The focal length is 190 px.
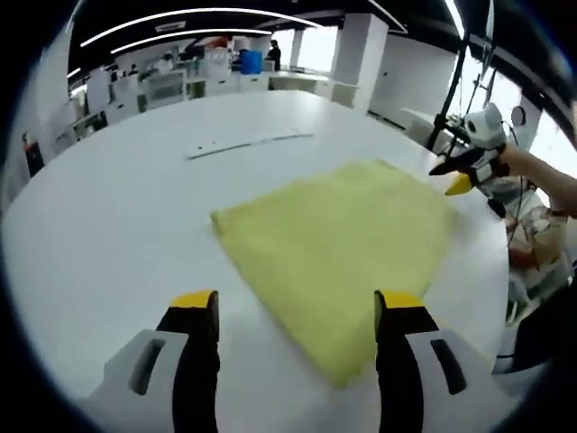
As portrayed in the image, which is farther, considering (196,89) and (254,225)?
(196,89)

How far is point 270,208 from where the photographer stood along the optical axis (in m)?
0.230

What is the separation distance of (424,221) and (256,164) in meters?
0.291

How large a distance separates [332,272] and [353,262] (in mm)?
29

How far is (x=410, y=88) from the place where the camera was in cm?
314.5

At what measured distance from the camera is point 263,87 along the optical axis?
1962 millimetres

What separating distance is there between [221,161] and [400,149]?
481mm

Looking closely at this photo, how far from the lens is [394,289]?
17.1 cm

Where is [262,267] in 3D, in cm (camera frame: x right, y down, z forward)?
(-3.2, 5.1, 17.4)

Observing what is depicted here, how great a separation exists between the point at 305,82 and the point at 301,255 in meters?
3.015

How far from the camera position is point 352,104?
337.3cm

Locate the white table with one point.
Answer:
[108, 207]

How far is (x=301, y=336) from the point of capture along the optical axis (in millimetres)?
131

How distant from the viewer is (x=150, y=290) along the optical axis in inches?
5.22

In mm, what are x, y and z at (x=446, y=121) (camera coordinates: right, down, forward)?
(679, -416, 592)

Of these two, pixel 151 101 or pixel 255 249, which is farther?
pixel 151 101

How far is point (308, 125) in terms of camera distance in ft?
1.565

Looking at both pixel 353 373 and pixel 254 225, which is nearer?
pixel 353 373
